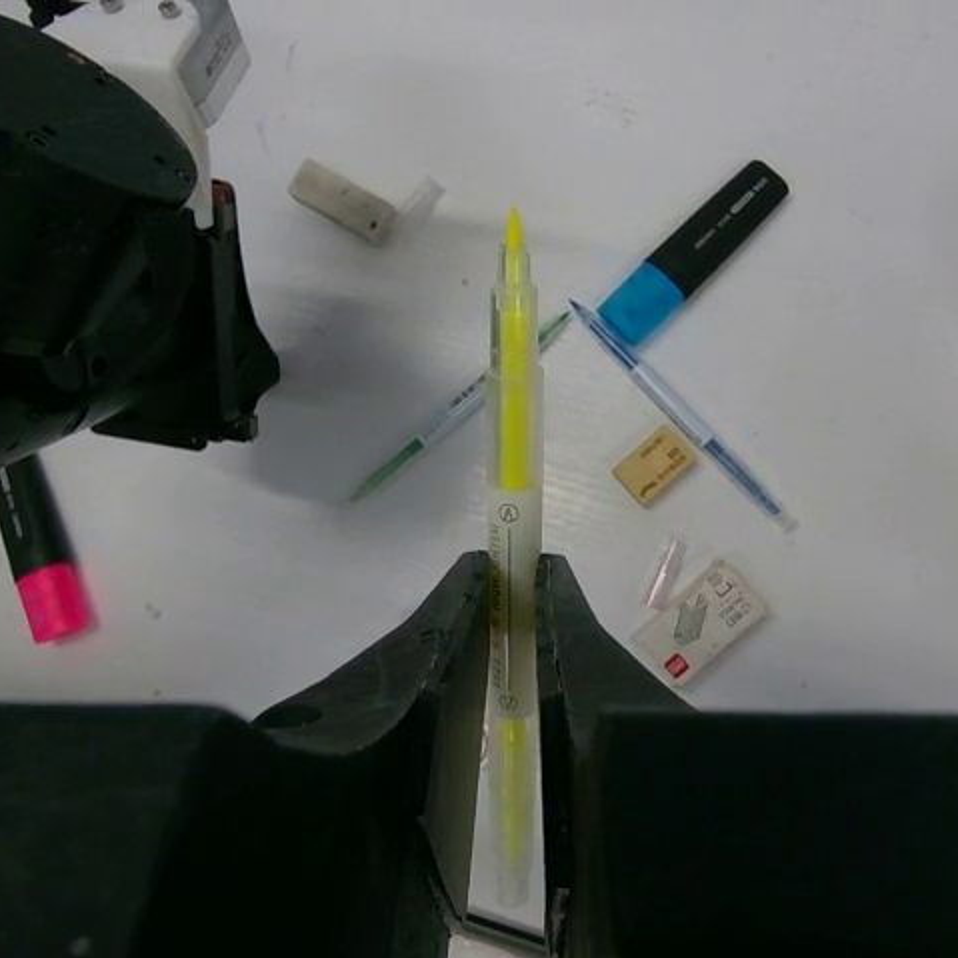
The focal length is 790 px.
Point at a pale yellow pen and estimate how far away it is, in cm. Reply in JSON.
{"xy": [515, 381], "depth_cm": 13.3}
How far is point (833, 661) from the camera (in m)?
0.345
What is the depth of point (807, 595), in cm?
34.9
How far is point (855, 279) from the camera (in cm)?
36.4
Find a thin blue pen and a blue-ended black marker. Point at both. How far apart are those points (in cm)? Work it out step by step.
Thin blue pen: at (701, 435), depth: about 36.0 cm
Blue-ended black marker: at (693, 255), depth: about 35.9 cm
Gap in the image plane: about 8.3 cm
Depth gap = 36.0 - 35.9 = 0.1 cm
Straight-line distance = sqrt(gap in the image plane^2 + depth gap^2) = sqrt(8.3^2 + 0.1^2) = 8.3 cm
